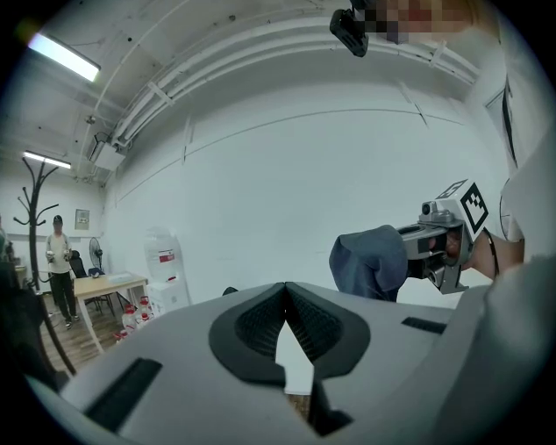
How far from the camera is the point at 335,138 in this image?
839 millimetres

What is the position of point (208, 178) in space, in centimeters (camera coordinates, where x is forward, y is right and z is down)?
(109.4, -63.7, -39.8)

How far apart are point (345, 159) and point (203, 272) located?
4.871 feet

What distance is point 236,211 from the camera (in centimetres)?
100.1

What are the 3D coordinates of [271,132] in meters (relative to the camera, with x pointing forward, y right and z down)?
(0.964, -0.057, -0.739)

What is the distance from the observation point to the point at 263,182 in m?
0.955

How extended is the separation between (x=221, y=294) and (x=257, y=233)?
25.28 inches

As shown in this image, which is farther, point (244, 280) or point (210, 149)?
point (210, 149)

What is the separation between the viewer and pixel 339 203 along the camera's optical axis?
2.679 ft

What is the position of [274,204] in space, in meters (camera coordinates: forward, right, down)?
(0.925, -0.022, -0.131)

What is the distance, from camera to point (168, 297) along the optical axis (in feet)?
2.921

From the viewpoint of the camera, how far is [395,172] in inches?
28.50

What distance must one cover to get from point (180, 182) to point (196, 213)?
465mm

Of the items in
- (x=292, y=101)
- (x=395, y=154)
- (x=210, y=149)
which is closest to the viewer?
(x=395, y=154)

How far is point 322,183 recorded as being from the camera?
0.850 meters

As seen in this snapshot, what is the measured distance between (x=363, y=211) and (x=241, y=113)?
1.385 m

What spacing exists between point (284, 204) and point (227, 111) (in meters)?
1.203

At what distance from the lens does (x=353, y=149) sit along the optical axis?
805 millimetres

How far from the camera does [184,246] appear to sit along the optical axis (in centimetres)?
113.0

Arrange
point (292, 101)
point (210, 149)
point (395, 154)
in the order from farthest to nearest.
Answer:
point (210, 149) → point (292, 101) → point (395, 154)

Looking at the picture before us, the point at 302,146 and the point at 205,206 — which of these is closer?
the point at 302,146

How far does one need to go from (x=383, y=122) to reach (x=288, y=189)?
3.312ft

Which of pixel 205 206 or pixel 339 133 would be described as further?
pixel 205 206
